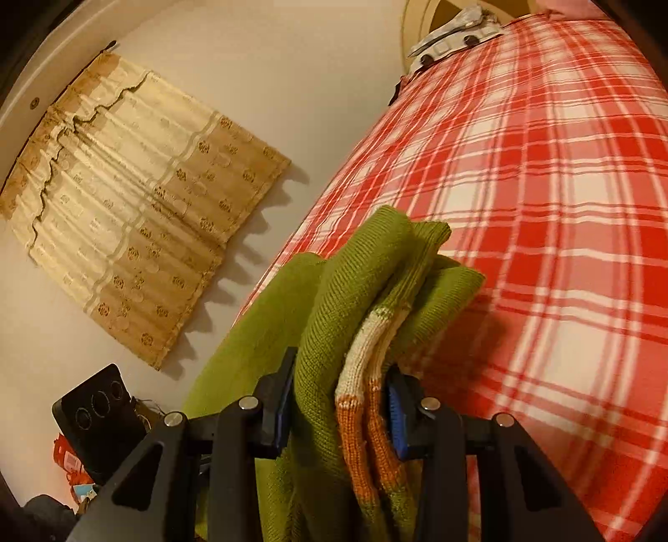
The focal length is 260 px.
What's the 3D distance the point at (277, 147) to the point at (479, 193)? -> 1.51 meters
What's the distance to the point at (178, 288) from the camera position? -> 1.21 meters
Of the point at (479, 193) and the point at (333, 505), which has the smaller depth? -> the point at (333, 505)
which one is more distant the point at (199, 109) or the point at (277, 147) -> the point at (277, 147)
The point at (222, 194) is how far from the camera? -> 1.26 meters
